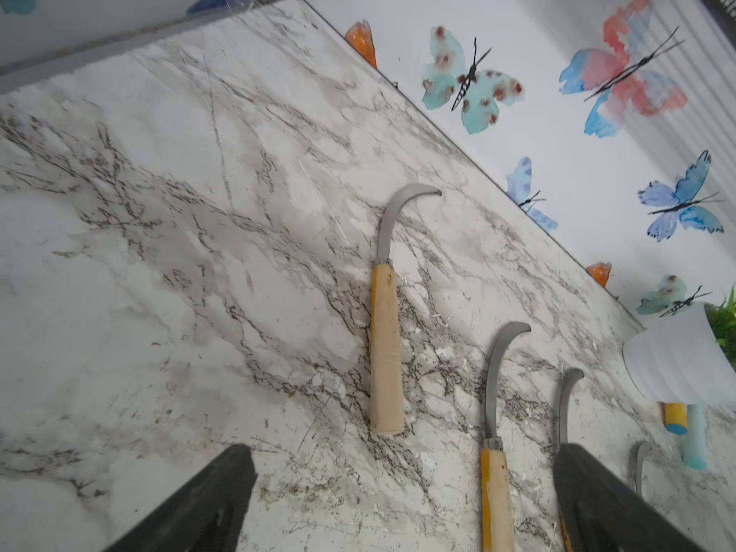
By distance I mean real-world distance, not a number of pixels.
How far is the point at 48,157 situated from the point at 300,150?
169 millimetres

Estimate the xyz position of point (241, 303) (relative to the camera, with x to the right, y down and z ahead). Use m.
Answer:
(-0.085, 0.018, 0.223)

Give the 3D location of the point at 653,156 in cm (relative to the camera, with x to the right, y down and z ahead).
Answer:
(40.2, -15.8, 39.8)

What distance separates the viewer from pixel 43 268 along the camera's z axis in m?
0.187

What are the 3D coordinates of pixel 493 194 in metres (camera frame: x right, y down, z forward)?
(0.193, -0.115, 0.456)

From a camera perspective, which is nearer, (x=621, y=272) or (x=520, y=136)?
(x=520, y=136)

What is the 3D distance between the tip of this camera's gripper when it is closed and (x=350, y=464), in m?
0.133

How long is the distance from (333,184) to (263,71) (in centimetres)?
13.7

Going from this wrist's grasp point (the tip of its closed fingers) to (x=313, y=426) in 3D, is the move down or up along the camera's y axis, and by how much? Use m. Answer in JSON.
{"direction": "down", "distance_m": 0.041}

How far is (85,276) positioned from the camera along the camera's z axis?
0.633 feet

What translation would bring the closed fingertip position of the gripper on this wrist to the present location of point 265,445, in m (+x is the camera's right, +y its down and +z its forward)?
(-0.071, 0.044, 0.099)

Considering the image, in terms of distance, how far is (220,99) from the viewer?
29.2cm

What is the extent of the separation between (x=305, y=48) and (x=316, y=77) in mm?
45

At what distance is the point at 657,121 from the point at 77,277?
604 mm

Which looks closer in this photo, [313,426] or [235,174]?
[313,426]

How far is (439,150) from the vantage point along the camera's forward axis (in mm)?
431

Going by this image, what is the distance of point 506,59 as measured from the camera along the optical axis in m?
0.401

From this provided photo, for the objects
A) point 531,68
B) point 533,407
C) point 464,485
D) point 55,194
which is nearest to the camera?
point 55,194

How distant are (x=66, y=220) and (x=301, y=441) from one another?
18.5 centimetres

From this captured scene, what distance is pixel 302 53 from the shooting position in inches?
15.02

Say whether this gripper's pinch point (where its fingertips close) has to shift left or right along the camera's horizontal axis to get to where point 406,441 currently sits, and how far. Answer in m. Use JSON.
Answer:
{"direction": "right", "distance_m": 0.020}

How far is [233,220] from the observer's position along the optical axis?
24.7 centimetres

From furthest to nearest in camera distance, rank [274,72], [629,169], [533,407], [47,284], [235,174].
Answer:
[629,169] → [274,72] → [533,407] → [235,174] → [47,284]

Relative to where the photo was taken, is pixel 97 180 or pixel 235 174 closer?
pixel 97 180

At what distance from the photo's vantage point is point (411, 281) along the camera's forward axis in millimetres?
302

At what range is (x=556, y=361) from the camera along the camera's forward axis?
1.153 feet

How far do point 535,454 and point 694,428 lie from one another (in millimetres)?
347
